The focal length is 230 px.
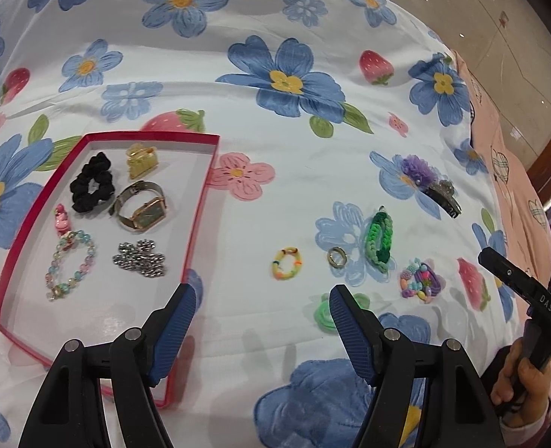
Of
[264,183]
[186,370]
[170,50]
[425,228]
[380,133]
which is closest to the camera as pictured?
[186,370]

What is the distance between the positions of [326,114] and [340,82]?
15.9 centimetres

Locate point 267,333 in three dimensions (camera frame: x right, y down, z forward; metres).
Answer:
(-0.006, 0.088, 0.173)

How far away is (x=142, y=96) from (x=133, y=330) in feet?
1.269

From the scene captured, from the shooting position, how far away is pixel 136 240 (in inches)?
7.68

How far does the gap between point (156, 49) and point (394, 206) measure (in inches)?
20.53

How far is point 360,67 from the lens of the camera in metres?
0.480

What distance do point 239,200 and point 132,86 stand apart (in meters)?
0.296

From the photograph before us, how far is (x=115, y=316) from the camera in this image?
149 mm

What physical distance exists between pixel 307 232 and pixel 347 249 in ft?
0.162

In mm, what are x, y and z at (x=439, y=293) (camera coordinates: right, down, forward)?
(217, 89, 238)

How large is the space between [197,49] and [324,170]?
0.361 m

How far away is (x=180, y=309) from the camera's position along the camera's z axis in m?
0.090

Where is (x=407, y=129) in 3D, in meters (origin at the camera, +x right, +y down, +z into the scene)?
(0.365, -0.259, 0.525)

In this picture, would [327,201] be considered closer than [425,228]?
Yes

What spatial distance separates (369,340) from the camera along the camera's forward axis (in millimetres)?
69

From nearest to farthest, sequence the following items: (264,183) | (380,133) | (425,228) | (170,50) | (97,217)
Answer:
1. (97,217)
2. (264,183)
3. (425,228)
4. (170,50)
5. (380,133)

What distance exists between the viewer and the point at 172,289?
17.7cm

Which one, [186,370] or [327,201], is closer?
[186,370]

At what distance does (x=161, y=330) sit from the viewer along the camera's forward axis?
0.072m

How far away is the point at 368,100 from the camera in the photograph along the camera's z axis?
0.497m

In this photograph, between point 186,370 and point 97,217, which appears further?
point 97,217

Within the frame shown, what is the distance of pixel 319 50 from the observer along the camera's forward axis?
43.8 cm
